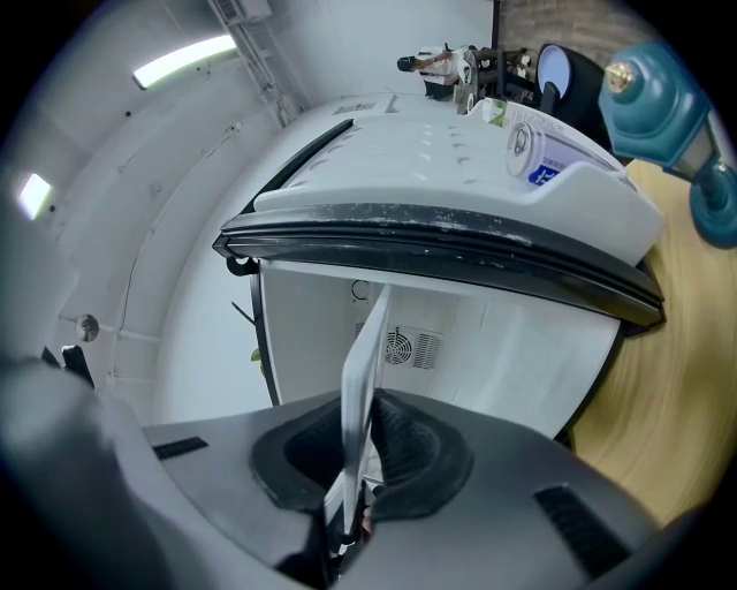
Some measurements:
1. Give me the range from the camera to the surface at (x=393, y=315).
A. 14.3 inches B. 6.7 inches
A
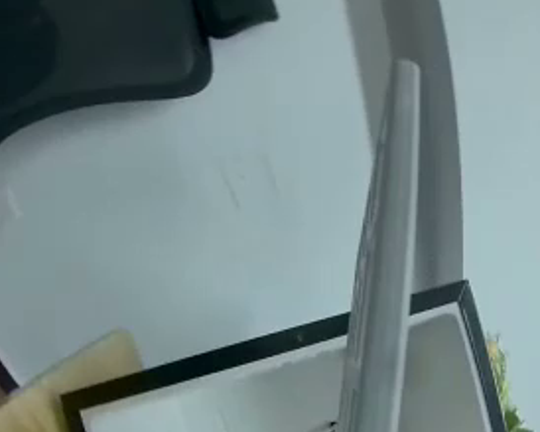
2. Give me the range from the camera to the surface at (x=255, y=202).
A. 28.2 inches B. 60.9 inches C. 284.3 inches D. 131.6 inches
A
